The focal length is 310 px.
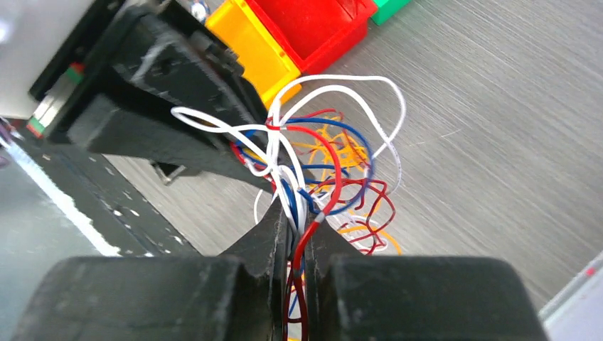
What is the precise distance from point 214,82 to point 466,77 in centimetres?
40.8

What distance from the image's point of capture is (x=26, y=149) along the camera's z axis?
22.27 inches

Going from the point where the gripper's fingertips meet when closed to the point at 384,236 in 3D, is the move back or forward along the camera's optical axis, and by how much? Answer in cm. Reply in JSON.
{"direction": "forward", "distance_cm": 29.3}

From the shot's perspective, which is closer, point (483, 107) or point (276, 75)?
point (483, 107)

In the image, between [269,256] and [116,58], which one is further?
[116,58]

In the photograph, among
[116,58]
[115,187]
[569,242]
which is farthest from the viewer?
[115,187]

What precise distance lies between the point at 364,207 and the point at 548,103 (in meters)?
0.280

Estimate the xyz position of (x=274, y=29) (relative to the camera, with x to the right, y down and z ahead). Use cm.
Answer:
(-3.8, -18.5, 39.8)

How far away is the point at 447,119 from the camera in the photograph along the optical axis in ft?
1.406

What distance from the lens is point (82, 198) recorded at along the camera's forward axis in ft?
1.774

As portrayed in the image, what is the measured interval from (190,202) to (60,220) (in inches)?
10.25

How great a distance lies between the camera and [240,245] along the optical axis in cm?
8.9

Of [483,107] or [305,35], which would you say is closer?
[483,107]

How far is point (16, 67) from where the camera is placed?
0.324ft

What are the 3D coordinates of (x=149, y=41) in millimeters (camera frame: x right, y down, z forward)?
(-51, -43, 101)

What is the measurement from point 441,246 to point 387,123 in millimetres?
189

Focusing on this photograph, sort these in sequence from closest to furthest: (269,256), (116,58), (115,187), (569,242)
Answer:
1. (269,256)
2. (116,58)
3. (569,242)
4. (115,187)

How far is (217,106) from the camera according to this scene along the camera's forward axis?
137 mm

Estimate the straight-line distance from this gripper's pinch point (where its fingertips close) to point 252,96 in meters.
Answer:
0.084

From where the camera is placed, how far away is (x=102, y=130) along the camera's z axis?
108 millimetres

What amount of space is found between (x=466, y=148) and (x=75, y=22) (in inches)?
17.36

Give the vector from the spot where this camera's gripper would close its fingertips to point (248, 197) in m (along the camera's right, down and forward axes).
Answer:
(-0.083, 0.024, 0.334)

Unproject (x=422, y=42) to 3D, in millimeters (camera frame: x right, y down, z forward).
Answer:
(170, -185, 437)

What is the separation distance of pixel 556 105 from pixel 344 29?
0.298m

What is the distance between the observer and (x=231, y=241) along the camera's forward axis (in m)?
0.488

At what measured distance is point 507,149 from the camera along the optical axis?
41.3cm

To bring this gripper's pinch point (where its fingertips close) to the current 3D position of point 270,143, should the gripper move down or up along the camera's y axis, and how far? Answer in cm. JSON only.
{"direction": "up", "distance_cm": 3.1}
